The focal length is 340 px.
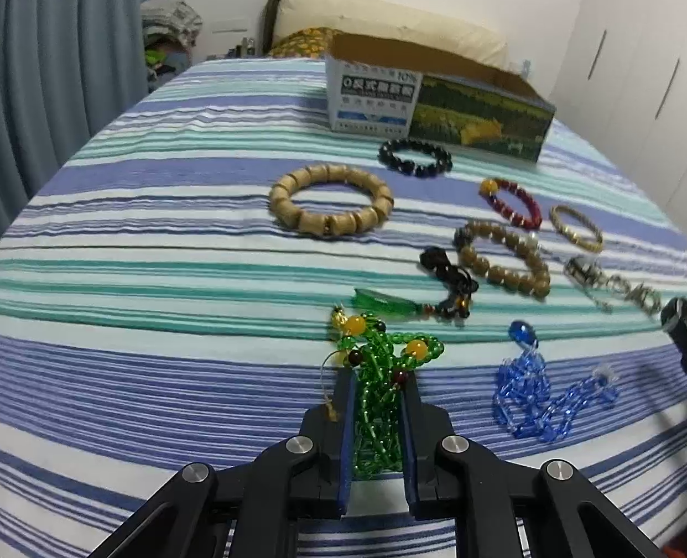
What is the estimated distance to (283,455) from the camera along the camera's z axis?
0.07 metres

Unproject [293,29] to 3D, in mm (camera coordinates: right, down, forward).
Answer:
(-367, -1660, 1809)

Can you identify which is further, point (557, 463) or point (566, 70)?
point (566, 70)

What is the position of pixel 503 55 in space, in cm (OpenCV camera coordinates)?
(115.7, -171.5, 195.8)

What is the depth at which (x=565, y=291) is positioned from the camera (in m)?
0.21

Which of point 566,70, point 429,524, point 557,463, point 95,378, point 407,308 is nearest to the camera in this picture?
point 557,463

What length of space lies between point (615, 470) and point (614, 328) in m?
0.11

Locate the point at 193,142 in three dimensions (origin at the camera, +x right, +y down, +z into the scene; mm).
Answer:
(-151, -135, 297)

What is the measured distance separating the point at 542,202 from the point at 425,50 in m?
0.31

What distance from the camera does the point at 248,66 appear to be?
576 mm

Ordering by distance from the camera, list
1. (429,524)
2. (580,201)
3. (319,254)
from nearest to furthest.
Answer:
(429,524)
(319,254)
(580,201)

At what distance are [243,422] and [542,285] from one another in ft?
0.64

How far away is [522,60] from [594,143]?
0.91 meters

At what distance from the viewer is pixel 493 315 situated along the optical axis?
0.604ft

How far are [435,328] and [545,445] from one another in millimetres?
85

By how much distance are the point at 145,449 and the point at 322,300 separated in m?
0.11

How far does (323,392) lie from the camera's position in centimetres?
14.1

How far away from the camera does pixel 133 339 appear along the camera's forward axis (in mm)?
145

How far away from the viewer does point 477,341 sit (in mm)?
170

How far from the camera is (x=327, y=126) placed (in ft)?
1.15

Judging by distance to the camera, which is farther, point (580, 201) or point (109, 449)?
point (580, 201)

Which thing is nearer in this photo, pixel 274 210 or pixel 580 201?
pixel 274 210

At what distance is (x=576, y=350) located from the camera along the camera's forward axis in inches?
6.70
